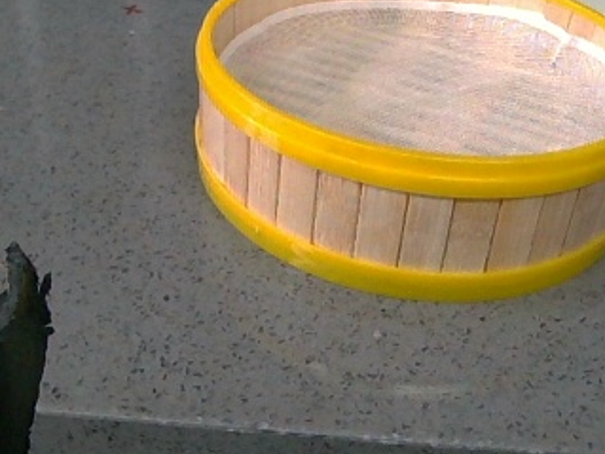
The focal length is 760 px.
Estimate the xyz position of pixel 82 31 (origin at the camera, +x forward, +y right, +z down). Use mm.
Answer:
(485, -145, -128)

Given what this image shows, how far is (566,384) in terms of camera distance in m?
0.278

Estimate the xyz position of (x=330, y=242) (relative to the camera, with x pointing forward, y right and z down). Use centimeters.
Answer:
(30.0, 1.1, 0.5)

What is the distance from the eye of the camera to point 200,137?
356 millimetres

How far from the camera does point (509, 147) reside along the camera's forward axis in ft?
1.142

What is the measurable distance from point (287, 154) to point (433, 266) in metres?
0.071

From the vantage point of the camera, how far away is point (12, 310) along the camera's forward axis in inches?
3.50

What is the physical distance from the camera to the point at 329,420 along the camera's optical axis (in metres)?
0.260

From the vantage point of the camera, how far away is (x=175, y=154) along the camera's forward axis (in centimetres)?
37.8

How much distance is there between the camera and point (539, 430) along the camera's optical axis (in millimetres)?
262

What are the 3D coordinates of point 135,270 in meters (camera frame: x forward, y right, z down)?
(0.311, -0.068, 0.017)

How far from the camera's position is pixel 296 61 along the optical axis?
0.404 meters

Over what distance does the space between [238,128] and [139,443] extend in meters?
0.123

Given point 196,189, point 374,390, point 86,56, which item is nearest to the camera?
point 374,390

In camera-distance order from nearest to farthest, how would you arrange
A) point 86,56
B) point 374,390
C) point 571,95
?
1. point 374,390
2. point 571,95
3. point 86,56

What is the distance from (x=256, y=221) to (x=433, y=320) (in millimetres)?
82

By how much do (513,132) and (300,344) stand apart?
154mm

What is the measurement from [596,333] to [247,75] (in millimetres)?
202

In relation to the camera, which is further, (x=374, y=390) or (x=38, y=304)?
(x=374, y=390)

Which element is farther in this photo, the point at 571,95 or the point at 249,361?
the point at 571,95

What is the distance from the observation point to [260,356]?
0.280 m

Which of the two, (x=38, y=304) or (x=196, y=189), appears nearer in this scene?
(x=38, y=304)

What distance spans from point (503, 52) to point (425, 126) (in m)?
0.100
